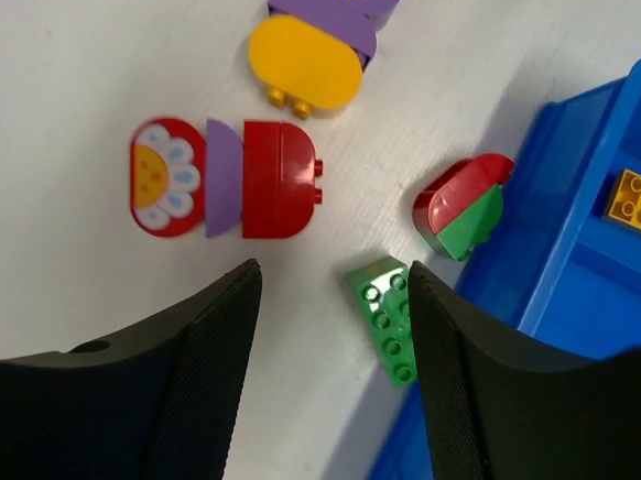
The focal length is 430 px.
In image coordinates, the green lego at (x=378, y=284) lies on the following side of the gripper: right.
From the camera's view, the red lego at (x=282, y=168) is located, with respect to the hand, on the left.
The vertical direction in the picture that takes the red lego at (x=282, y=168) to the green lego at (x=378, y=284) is down.
